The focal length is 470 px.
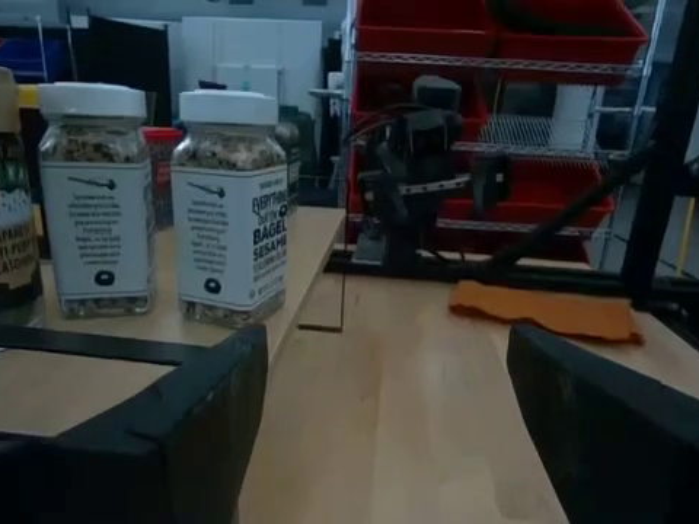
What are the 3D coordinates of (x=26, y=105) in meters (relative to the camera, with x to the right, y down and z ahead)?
(-0.193, -0.093, 0.279)

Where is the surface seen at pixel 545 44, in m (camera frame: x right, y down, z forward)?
(0.644, -0.716, 1.547)

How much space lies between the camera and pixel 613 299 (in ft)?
2.382

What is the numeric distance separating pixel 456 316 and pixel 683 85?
46.0cm

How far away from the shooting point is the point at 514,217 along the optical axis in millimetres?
2067

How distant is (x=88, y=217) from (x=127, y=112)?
2.10 inches

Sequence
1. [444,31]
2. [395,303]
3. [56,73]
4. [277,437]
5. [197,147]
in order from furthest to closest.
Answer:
[56,73] → [444,31] → [395,303] → [277,437] → [197,147]

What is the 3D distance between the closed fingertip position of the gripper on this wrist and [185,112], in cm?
15.3

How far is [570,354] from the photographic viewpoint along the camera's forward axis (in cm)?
8.8

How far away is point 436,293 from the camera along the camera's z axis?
713 mm

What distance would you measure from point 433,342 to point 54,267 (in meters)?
0.416

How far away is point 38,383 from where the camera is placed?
0.173 m

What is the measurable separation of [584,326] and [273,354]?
519 mm

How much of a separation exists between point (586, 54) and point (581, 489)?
1804 millimetres

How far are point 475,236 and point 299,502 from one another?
1885 mm

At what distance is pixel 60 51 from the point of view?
11.113 feet

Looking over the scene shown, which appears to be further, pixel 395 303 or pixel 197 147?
pixel 395 303

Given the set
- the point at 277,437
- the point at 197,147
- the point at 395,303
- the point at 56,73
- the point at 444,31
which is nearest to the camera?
the point at 197,147

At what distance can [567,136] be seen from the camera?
96.11 inches

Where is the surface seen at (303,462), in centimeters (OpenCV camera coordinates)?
(-3.4, 15.0, 35.1)

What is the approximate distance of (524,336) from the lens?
100mm

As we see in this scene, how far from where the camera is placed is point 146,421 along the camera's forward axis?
63 mm

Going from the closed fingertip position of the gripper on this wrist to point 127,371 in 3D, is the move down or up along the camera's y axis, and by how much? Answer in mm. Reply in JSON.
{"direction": "down", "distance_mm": 23}

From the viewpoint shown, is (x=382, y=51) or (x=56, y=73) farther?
(x=56, y=73)

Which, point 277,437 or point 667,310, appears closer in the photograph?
point 277,437

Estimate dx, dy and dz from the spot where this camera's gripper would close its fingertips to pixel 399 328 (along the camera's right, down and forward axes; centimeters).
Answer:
(5.2, 6.2, 47.6)

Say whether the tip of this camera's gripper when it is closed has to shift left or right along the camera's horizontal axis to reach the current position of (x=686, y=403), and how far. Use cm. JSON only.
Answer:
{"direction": "right", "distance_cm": 4.0}
